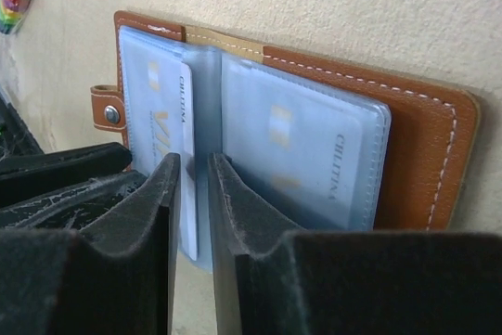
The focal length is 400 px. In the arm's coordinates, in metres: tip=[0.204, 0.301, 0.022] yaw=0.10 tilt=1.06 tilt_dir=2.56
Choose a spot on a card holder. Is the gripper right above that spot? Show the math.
Card holder: pixel (434, 109)
Going straight down, the gripper lands at: (194, 159)
Gap right in the picture: about 0.076 m
Gap up in the picture: about 0.037 m
Picture right, in the arm's axes = (cos(yaw), sin(yaw)) = (cos(0.10), sin(0.10)) = (0.995, 0.100)
Picture up, in the arm's axes = (-sin(yaw), cos(yaw)) = (-0.100, 0.995)
Move = gap right * picture right + gap up * picture up = 0.076 * (0.995, 0.100) + 0.037 * (-0.100, 0.995) = (0.072, 0.044) m
Goal = tip + move = (0.204, 0.301) + (0.072, 0.044) = (0.276, 0.345) m
Distance to move = sqrt(0.072^2 + 0.044^2) = 0.084 m
Lined up (within 0.02 m)? 0.084 >= 0.02, so no
